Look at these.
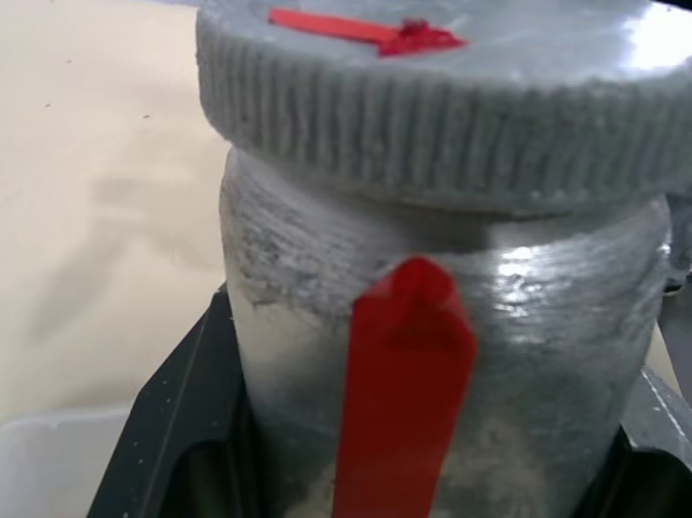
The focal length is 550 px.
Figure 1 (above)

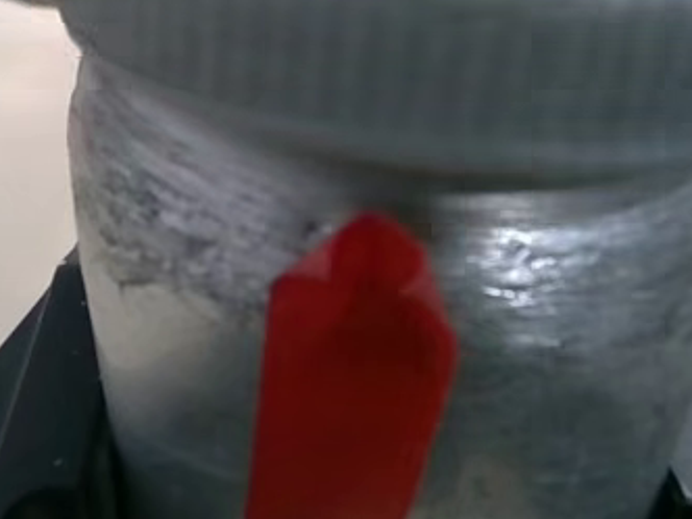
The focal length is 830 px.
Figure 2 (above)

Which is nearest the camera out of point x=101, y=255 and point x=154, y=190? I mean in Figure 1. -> point x=101, y=255
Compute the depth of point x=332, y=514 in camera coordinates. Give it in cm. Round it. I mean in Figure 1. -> approx. 6 centimetres
